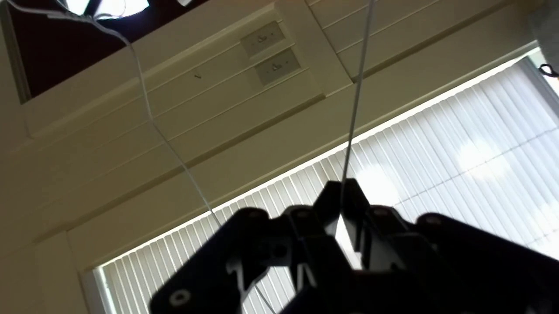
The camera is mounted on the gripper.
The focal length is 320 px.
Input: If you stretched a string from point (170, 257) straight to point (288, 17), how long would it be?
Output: About 72.8 cm, straight-line.
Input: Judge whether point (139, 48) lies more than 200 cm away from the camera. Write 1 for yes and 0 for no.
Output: 0
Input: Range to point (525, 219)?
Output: The depth is 71.6 cm.
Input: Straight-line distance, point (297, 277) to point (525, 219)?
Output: Around 81.0 cm, point to point.
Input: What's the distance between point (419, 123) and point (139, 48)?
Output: I get 82.5 cm.
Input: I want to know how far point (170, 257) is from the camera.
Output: Roughly 83.5 cm.
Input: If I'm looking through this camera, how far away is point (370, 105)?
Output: Roughly 80.1 cm from the viewpoint.
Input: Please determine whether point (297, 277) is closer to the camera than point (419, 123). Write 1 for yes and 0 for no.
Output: 1
